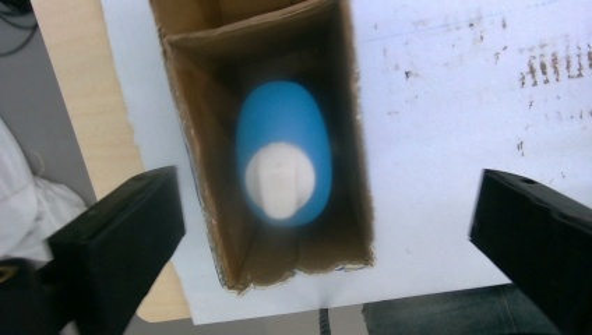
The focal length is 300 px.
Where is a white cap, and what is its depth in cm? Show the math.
Position in the image: (279, 170)
Opposite edges: (256, 203), (305, 153)
Apparent size = √((305 - 256)² + (203 - 153)²) = 70 px
Actual size ≈ 3.2 cm
Distance from the camera = focal length · actual size / apparent size = 300 · 3.2 / 70 = 13.7 cm
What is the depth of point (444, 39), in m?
0.303
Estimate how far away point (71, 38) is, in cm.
33.2
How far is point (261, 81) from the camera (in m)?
0.314
